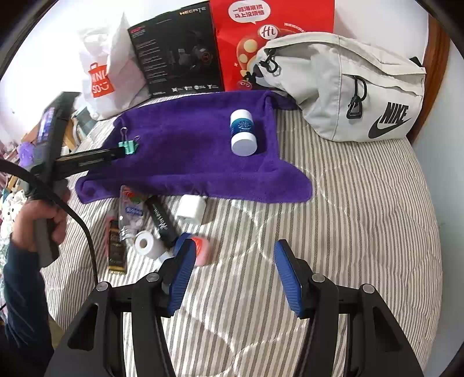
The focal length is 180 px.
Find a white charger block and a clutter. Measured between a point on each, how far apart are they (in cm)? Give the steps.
White charger block: at (192, 206), depth: about 20.4 cm
Clutter: at (186, 56), depth: about 29.7 cm
Offset across the image: about 33.0 cm
Depth offset = 29.7 - 20.4 = 9.3 cm
Total distance = sqrt(offset across the image^2 + depth offset^2) = sqrt(33.0^2 + 9.3^2) = 34.3 cm
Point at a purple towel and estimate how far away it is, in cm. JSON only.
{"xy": [184, 153], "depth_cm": 27.5}
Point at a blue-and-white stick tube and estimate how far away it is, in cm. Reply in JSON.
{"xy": [244, 146], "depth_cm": 24.0}
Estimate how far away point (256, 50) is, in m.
0.253
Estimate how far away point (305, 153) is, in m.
0.257
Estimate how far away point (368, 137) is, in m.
0.228
